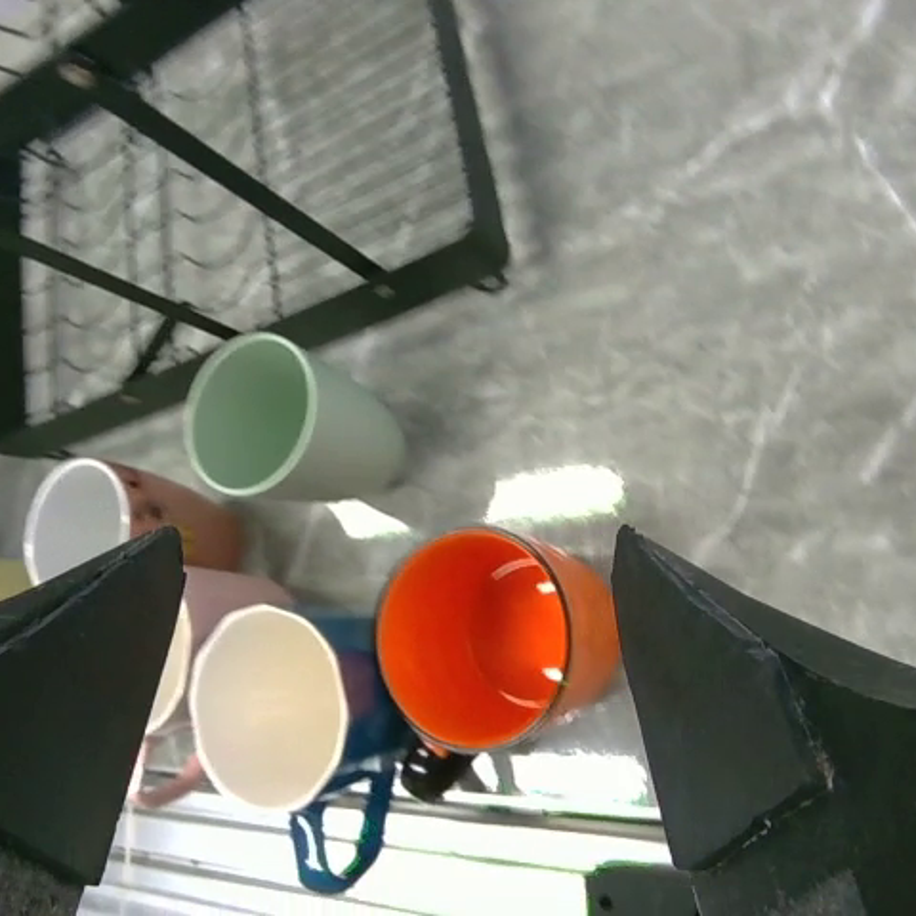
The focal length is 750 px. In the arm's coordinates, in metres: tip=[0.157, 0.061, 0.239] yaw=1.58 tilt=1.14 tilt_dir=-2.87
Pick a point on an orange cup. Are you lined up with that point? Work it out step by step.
Orange cup: at (491, 640)
Spot straight below the gripper: (666, 578)
Error right in the picture ≈ -0.081 m
Error up in the picture ≈ -0.029 m
Picture right, in the arm's axes = (cos(yaw), sin(yaw)) = (cos(1.58), sin(1.58)) = (-0.009, 1.000)
Picture up, in the arm's axes = (-sin(yaw), cos(yaw)) = (-1.000, -0.009)
Move = error right · picture right + error up · picture up = -0.081 · (-0.009, 1.000) + (-0.029) · (-1.000, -0.009) = (0.030, -0.081) m
Goal = tip + move = (0.157, 0.061) + (0.030, -0.081) = (0.187, -0.020) m
Distance to move = √(0.030² + (-0.081)²) = 0.086 m
Lined up (within 0.02 m)? 0.086 ≥ 0.02, so no
